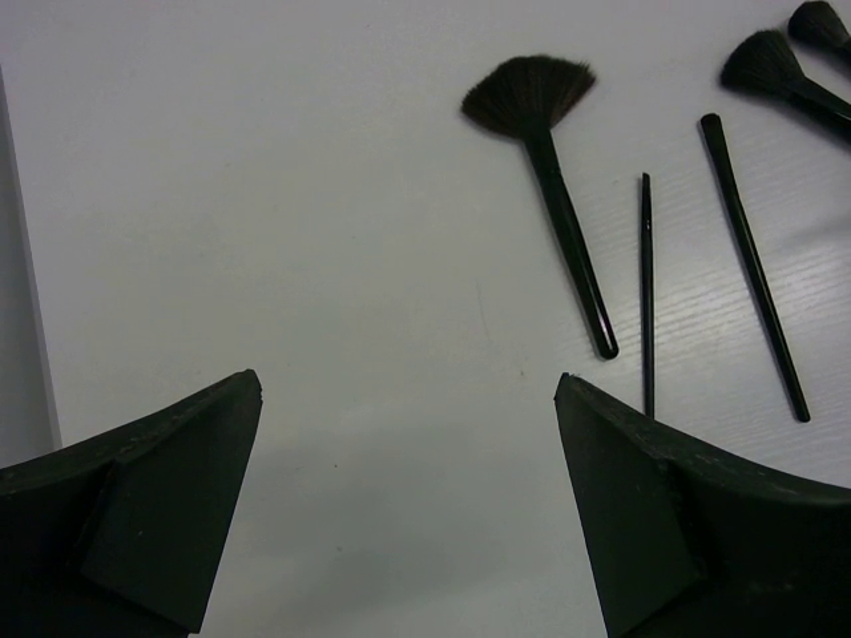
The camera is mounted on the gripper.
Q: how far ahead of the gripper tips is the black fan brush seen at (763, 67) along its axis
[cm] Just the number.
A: 21.1
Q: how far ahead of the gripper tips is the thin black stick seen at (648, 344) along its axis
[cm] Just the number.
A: 9.1
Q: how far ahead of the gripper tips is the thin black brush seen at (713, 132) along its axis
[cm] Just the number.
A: 18.8
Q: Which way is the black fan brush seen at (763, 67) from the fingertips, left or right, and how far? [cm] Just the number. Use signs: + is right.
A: 19.5
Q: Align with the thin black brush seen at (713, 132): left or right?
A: right
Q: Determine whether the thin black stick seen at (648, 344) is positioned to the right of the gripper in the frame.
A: yes
